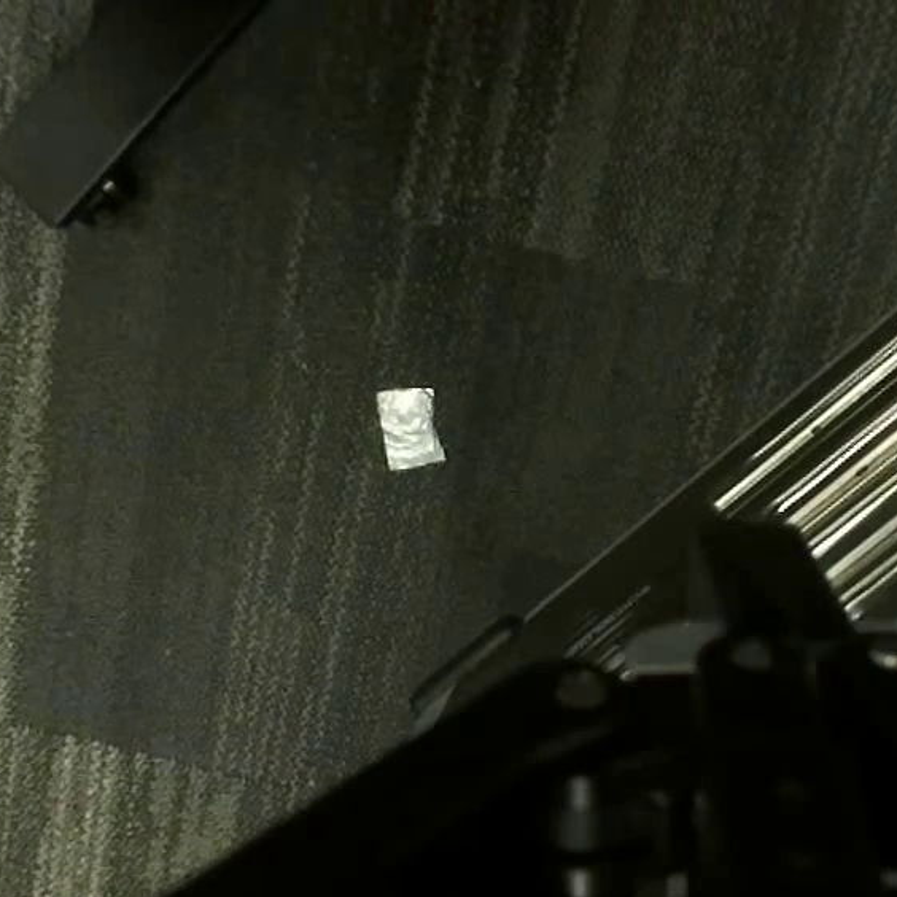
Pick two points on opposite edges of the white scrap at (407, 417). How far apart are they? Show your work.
Real span ≈ 7.3 cm
Endpoints: (402, 388), (417, 468)
Span in pixels = √((417 - 402)² + (468 - 388)²) = 81 px
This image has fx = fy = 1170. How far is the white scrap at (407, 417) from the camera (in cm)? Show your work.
Distance from the camera = focal length · real span / span in pixels = 1170 · 7.3 / 81 = 105.4 cm
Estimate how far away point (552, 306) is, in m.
1.026
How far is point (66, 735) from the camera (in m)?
1.139
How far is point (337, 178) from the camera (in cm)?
103.1
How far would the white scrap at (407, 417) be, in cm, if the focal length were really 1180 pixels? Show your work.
Distance from the camera = focal length · real span / span in pixels = 1180 · 7.3 / 81 = 106.3 cm
